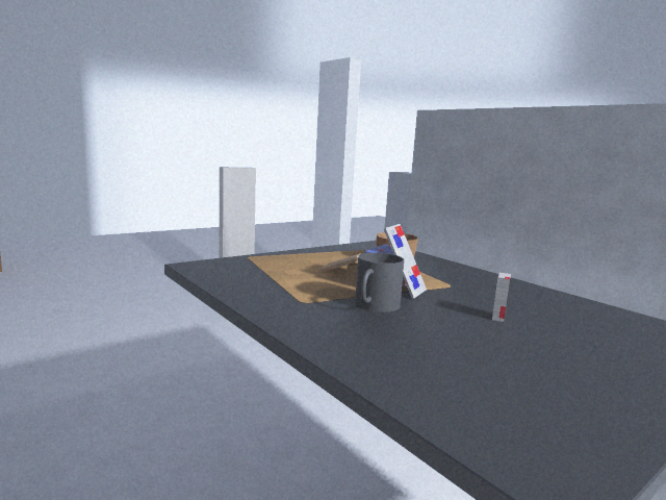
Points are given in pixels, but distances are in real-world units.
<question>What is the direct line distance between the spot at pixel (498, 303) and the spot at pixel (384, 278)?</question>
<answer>220 mm</answer>
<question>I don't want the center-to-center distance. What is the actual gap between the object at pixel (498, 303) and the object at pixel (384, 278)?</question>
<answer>176 mm</answer>
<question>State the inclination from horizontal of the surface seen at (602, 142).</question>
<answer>90 degrees</answer>
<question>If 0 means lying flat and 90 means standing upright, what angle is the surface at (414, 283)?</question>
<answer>62 degrees</answer>
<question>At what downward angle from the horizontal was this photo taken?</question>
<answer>13 degrees</answer>
